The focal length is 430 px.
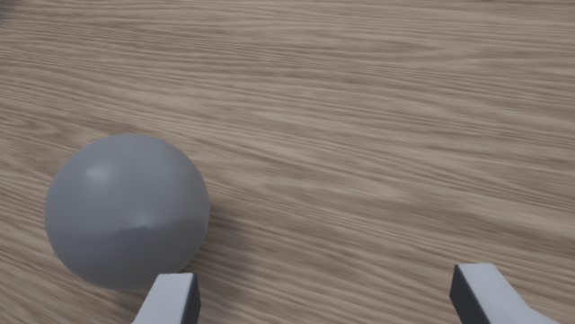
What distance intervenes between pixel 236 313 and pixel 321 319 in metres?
0.036

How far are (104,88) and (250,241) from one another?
162 mm

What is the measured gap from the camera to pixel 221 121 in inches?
9.62

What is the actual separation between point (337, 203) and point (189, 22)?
18.3 cm

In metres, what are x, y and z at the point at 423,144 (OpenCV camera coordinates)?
(0.064, -0.008, 0.204)

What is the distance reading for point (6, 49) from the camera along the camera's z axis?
347 millimetres

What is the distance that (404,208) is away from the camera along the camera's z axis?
0.189m

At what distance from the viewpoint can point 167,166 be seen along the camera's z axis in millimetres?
167

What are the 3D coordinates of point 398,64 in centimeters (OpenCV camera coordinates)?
(6.0, -5.3, 23.4)

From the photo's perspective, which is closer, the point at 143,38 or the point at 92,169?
the point at 92,169

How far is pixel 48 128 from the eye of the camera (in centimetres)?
28.0

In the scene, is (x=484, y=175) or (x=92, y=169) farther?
(x=484, y=175)

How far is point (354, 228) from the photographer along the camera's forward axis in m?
0.190

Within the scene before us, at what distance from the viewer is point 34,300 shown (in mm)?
212

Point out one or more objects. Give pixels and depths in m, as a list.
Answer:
- ball (127, 211): 0.153 m

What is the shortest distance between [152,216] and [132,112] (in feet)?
0.429

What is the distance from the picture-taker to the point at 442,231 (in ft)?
0.588

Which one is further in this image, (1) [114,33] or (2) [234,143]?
(1) [114,33]
